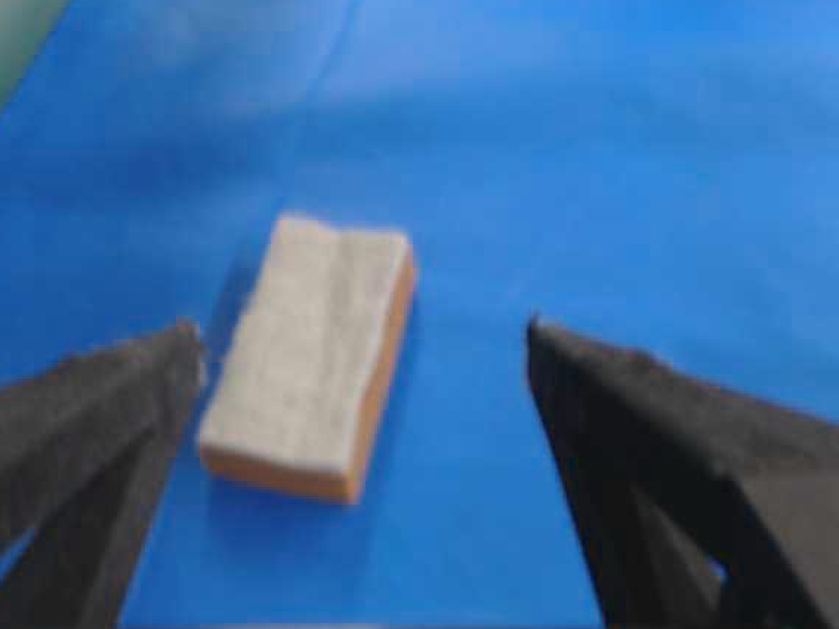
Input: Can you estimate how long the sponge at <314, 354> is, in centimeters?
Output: I'd guess 10 centimeters.
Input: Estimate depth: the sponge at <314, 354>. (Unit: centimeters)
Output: Maybe 32 centimeters.
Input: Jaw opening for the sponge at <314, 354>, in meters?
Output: That'd be about 0.06 meters.
